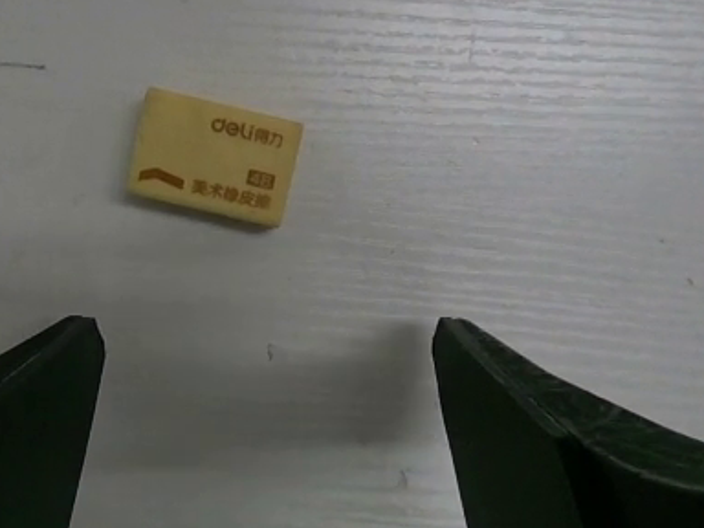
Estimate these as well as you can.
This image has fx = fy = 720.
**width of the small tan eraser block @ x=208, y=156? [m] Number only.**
0.021

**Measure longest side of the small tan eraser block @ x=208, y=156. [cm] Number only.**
3.2

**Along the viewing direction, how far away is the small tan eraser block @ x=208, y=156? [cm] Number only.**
14.3

